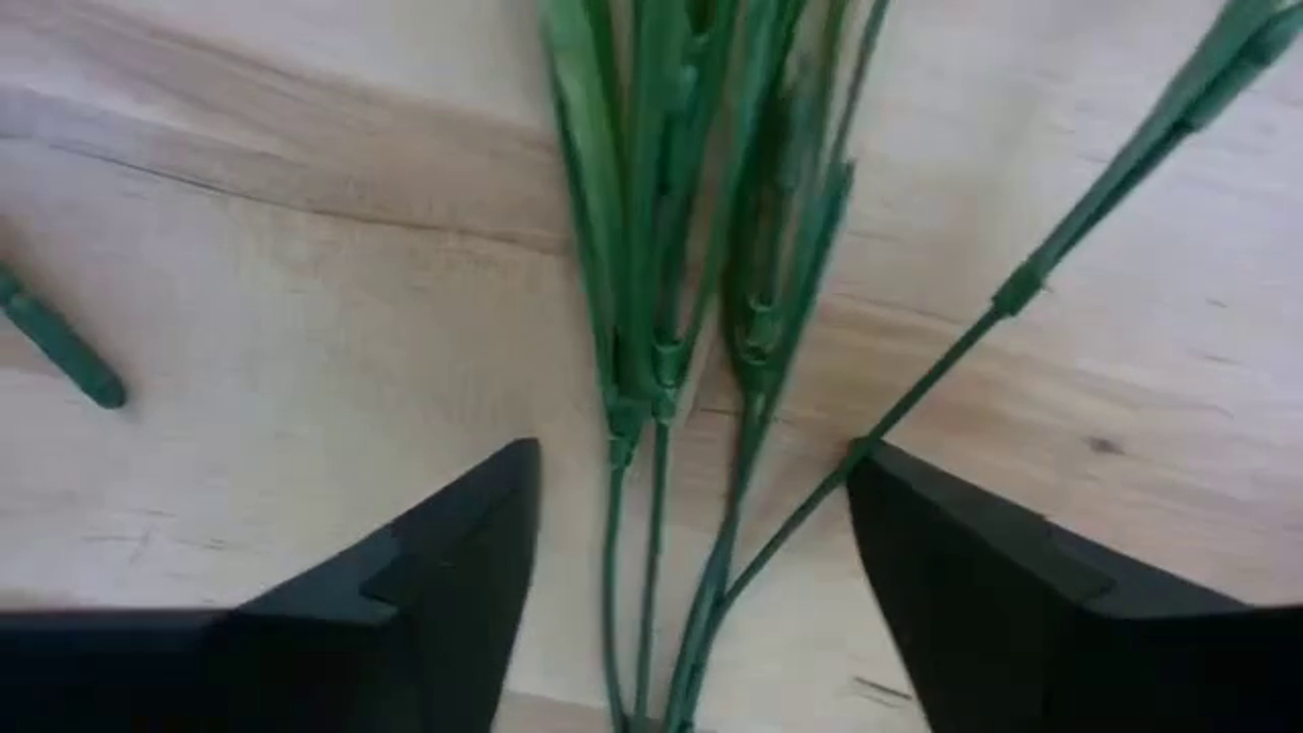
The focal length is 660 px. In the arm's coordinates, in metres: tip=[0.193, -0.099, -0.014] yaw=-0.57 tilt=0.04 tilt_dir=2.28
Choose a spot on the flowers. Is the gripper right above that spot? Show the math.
Flowers: pixel (672, 306)
Spot straight below the gripper: (710, 461)
Gap right in the picture ≈ -0.007 m
Gap up in the picture ≈ 0.028 m
Picture right, in the arm's axes = (cos(yaw), sin(yaw)) = (cos(-0.57), sin(-0.57)) = (0.842, -0.540)
Picture up, in the arm's axes = (-sin(yaw), cos(yaw)) = (0.540, 0.842)
Move = gap right * picture right + gap up * picture up = -0.007 * (0.842, -0.540) + 0.028 * (0.540, 0.842) = (0.009, 0.027) m
Goal = tip + move = (0.193, -0.099) + (0.009, 0.027) = (0.202, -0.072) m
Distance to move = sqrt(0.009^2 + 0.027^2) = 0.028 m
Lined up (within 0.02 m)? 0.028 >= 0.02, so no
